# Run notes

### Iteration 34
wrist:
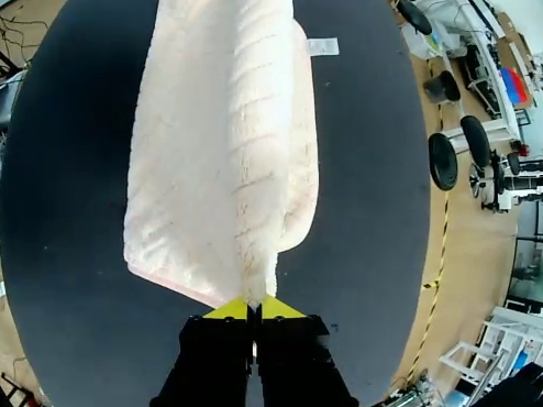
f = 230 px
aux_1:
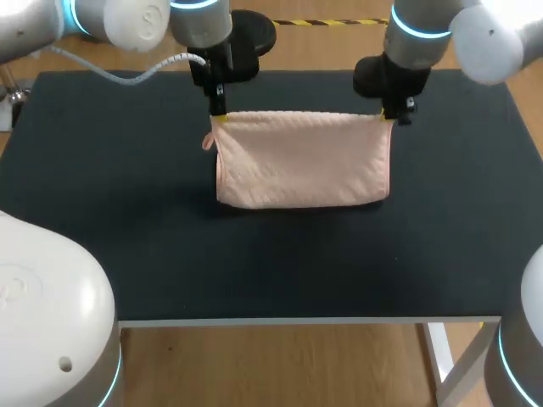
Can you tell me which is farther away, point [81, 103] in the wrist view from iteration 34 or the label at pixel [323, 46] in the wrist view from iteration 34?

label at pixel [323, 46] in the wrist view from iteration 34


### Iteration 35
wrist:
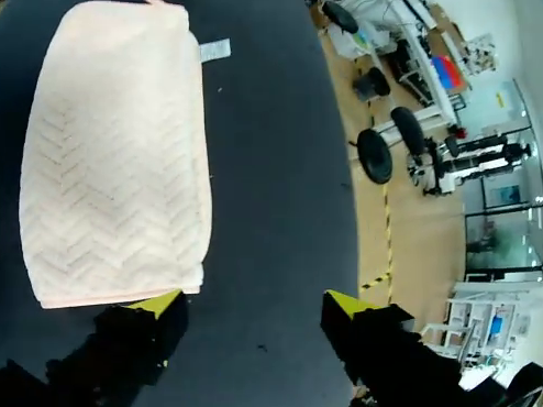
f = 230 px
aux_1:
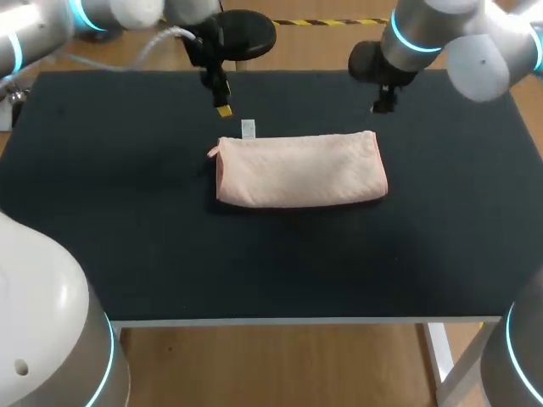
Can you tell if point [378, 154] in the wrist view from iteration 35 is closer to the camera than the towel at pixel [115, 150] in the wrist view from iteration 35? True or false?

false

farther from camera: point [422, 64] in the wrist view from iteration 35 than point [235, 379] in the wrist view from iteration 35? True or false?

true

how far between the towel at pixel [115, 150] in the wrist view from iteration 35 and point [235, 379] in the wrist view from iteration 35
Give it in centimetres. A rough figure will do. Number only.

30

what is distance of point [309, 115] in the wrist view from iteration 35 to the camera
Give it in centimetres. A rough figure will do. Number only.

34

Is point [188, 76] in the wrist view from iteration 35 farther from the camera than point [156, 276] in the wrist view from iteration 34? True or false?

true

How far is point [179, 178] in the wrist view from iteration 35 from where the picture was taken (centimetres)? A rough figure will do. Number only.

22

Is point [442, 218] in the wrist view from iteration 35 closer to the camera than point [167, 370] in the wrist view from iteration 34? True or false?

false

